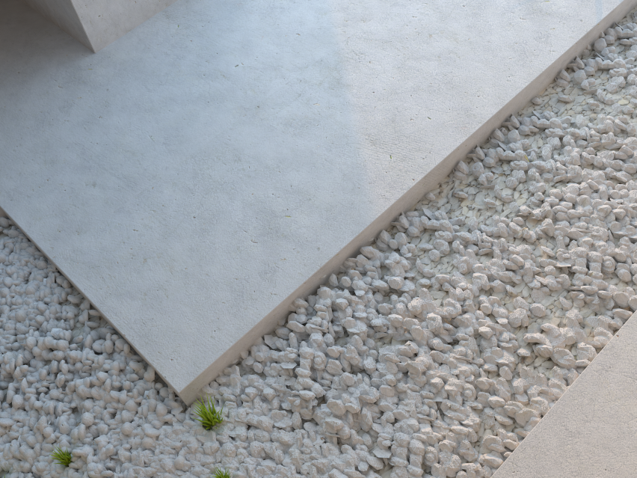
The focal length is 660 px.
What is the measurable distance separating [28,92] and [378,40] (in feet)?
5.14

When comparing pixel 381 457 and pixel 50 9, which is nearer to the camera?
pixel 381 457

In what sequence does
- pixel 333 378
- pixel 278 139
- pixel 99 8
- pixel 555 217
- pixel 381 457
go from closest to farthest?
pixel 381 457 < pixel 333 378 < pixel 555 217 < pixel 278 139 < pixel 99 8

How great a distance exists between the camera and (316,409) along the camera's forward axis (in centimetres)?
201

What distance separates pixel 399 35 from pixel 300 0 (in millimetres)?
543

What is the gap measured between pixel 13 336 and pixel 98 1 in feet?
5.08

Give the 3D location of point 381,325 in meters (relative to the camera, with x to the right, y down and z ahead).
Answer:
(0.21, 0.28, 2.14)

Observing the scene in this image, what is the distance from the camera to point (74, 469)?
1971 mm

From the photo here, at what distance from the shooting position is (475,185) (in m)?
2.52

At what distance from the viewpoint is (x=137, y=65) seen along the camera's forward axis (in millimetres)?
2999

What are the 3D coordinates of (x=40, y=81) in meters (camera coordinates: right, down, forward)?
(-1.26, -0.71, 3.01)

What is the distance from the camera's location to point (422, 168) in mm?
2448

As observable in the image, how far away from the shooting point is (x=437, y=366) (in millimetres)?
2058

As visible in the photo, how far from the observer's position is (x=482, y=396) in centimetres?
199

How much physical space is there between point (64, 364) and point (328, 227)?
1009mm

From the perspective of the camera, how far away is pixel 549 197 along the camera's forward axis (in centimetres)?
242

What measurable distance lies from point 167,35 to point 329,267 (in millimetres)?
1520

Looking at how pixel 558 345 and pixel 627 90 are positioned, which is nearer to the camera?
pixel 558 345

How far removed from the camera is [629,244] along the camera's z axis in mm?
2262

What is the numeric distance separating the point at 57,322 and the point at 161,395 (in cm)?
53

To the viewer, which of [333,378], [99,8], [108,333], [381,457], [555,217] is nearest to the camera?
[381,457]

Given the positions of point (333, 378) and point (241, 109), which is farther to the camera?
point (241, 109)

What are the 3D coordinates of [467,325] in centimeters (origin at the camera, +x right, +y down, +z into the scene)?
(48, 28, 213)
